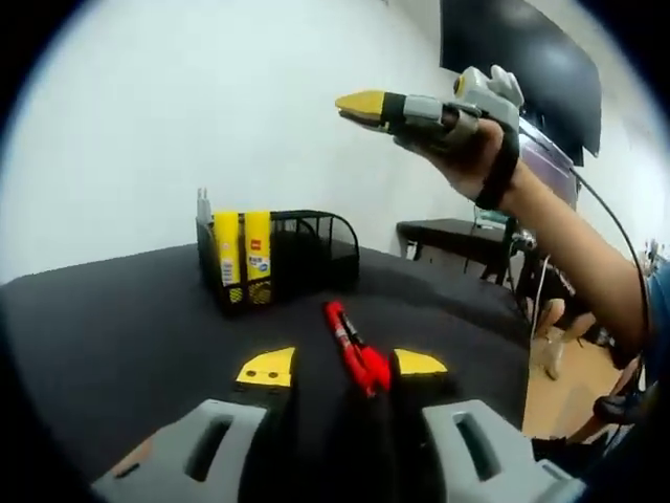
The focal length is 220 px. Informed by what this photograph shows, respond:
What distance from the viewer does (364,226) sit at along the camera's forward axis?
3.145 feet

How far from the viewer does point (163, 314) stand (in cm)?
19.4

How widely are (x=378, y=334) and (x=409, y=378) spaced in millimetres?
139

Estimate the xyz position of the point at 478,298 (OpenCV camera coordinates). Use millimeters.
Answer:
(222, 73, 300)

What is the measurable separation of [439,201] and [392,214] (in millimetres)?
594

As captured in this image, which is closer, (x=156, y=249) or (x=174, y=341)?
(x=174, y=341)

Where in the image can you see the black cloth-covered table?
(115, 335)

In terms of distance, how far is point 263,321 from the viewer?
22.3 centimetres

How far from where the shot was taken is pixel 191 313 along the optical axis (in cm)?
21.1

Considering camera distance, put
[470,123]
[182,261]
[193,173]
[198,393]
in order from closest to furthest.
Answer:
[198,393], [470,123], [182,261], [193,173]

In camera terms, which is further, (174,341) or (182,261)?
(182,261)

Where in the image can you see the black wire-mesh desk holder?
(283, 257)

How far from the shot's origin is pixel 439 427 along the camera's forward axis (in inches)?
1.85

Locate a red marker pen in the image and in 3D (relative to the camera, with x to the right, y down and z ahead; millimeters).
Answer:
[351, 344], at (10, 83, 188)

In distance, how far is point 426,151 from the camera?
206mm

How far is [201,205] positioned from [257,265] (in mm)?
132

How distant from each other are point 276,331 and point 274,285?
7.1cm

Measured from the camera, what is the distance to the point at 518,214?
16.5 cm

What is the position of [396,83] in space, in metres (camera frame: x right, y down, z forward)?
(0.286, -0.859, 0.861)

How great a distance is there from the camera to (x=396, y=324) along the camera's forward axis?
23.5cm
